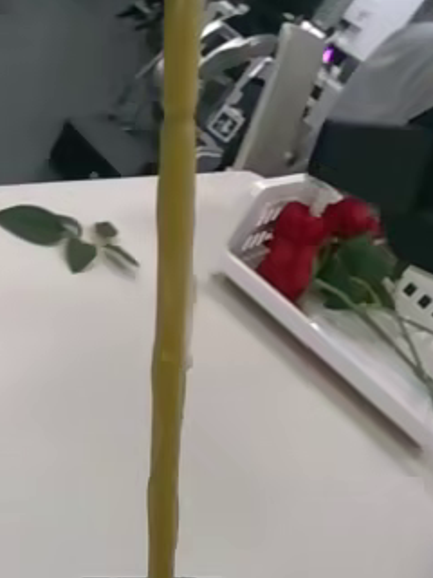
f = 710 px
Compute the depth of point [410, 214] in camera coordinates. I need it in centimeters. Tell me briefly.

Point [410, 214] lies at roughly 22.3 cm from the camera.

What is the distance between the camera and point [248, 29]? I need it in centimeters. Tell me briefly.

The camera sees point [248, 29] at a depth of 249.1 cm.

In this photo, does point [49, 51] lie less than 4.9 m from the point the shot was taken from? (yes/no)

yes

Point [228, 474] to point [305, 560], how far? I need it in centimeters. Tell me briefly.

Between point [228, 474] and point [305, 560], the distance is 8.5 cm.

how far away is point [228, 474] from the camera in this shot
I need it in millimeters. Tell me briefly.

In camera coordinates, point [228, 474] has a depth of 577 mm.

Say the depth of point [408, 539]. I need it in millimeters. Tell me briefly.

The z-distance from the camera to point [408, 539] is 654 mm.

